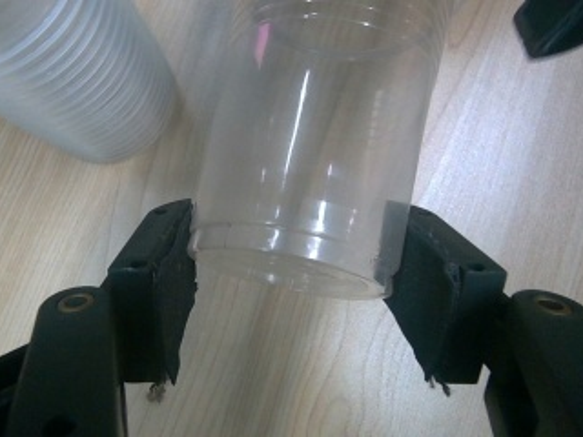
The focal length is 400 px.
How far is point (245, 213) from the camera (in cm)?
8.1
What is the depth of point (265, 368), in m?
0.178
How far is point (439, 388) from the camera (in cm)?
16.9
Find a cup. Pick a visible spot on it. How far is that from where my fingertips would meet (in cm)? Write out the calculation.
Where the fingertips would meet: pixel (285, 245), depth ≈ 11.4 cm
Cup: pixel (330, 66), depth ≈ 8.0 cm
Forward = object depth − fingertip depth = 8.0 − 11.4 = -3.4 cm
Right of the fingertips ≈ 0.6 cm
Down from the fingertips ≈ -3.8 cm
Total distance = √(forward² + right² + down²) = √((-3.4)² + 0.6² + (-3.8)²) = 5.1 cm
